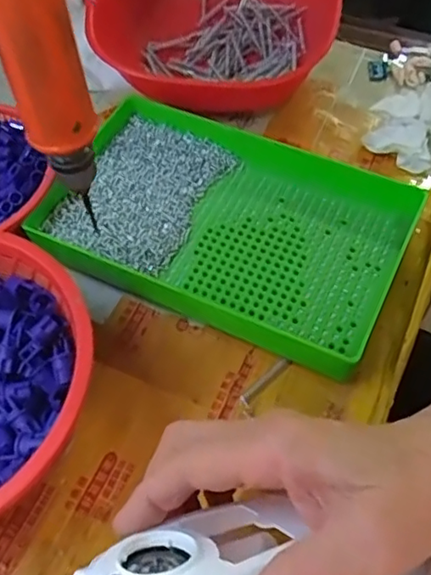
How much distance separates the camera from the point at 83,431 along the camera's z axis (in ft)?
1.205

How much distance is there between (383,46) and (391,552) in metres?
0.473

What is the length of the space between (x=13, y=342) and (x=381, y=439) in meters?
0.208

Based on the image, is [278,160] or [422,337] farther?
[422,337]

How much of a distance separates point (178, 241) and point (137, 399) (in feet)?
0.382

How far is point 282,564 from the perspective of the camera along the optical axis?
215 mm

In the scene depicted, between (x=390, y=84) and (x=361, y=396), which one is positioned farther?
(x=390, y=84)

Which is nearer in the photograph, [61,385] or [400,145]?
[61,385]

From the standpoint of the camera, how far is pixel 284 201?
44.6cm

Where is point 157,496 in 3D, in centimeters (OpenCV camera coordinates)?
(-2.4, 8.7, 25.0)

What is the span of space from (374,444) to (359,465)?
0.016 m

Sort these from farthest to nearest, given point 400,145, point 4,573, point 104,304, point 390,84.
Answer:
point 390,84 → point 400,145 → point 104,304 → point 4,573

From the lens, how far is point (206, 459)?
9.68 inches

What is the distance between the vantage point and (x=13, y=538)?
13.29 inches

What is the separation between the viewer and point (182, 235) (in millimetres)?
428

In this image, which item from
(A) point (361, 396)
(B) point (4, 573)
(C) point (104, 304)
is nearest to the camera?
(B) point (4, 573)

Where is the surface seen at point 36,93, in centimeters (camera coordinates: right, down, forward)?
(-7.7, -8.4, 26.0)

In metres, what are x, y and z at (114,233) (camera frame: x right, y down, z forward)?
(-0.071, -0.037, 0.420)

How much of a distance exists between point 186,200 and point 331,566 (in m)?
0.290

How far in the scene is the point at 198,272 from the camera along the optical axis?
1.362ft

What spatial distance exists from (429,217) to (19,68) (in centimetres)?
31.6

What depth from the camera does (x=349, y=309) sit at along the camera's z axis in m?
0.395

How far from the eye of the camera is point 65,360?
335mm
